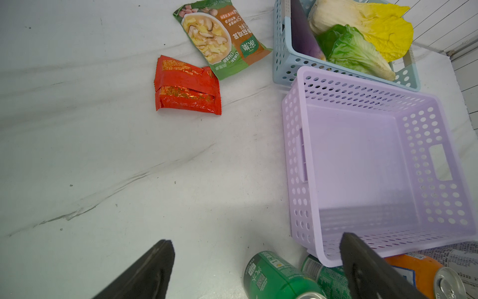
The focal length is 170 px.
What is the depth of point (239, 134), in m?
0.286
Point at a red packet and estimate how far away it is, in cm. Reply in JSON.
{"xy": [186, 85], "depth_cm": 25.3}
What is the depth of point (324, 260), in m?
0.191
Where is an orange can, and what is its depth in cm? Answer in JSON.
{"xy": [435, 279], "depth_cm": 19.2}
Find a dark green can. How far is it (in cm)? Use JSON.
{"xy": [274, 279], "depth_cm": 17.8}
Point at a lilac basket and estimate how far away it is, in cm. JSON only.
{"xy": [376, 179], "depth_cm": 35.3}
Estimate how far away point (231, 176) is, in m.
0.267
